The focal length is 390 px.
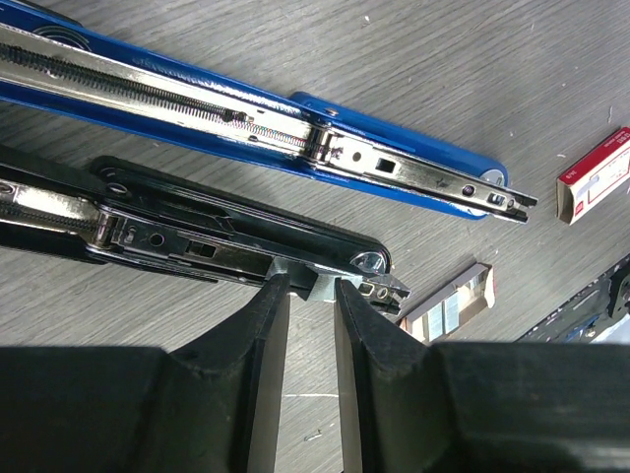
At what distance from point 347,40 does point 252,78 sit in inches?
1.69

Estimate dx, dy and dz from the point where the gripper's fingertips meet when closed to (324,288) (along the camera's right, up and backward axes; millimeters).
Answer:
(6, -4, -13)

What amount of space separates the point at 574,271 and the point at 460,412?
0.39 metres

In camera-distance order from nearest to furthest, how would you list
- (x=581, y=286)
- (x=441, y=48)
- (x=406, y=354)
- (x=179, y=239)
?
(x=406, y=354), (x=179, y=239), (x=441, y=48), (x=581, y=286)

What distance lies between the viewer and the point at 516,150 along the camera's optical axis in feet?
0.77

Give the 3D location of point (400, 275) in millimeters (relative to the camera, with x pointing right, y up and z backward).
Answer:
(52, -23, -234)

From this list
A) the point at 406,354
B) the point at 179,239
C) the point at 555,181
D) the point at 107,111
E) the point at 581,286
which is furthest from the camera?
the point at 581,286

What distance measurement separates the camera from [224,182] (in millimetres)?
157

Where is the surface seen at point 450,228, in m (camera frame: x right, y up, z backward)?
(0.083, 0.006, -0.237)

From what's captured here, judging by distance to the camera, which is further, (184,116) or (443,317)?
(443,317)

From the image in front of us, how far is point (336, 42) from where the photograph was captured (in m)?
0.15

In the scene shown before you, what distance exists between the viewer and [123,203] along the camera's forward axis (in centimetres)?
11.8

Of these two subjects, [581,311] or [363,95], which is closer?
[363,95]

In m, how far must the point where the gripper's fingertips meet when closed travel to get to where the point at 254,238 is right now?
0.03

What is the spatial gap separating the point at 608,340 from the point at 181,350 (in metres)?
0.56

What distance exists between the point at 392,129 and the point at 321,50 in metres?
0.05

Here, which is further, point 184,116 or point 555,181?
point 555,181

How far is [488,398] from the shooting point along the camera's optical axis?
0.03 metres

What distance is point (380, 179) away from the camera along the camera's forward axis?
0.521 feet

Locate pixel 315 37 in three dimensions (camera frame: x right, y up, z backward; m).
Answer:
(0.000, 0.077, -0.148)

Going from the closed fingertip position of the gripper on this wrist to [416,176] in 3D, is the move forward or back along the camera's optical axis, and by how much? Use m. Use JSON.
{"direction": "forward", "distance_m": 0.019}

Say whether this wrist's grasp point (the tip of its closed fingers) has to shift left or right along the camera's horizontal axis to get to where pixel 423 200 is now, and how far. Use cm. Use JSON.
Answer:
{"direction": "right", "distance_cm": 5.7}

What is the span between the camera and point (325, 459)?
0.29 metres

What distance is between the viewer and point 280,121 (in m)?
0.13

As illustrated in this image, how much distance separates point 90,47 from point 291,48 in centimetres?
7.1

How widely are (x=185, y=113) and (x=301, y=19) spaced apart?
0.06 m

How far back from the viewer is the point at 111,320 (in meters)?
0.16
